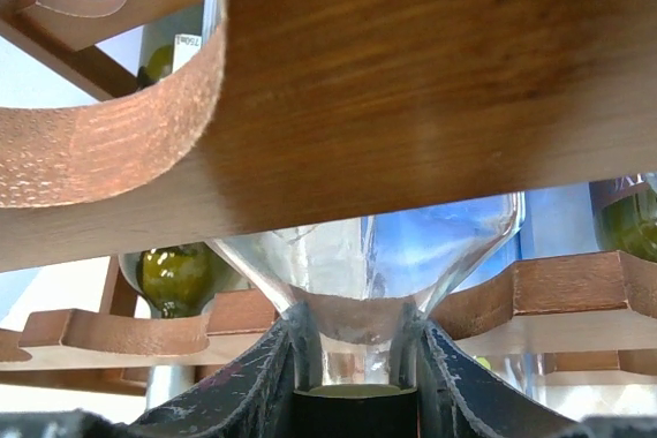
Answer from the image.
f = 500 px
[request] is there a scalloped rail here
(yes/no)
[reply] yes
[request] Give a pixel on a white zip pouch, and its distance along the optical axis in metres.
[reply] This image doesn't seem to have a white zip pouch in it.
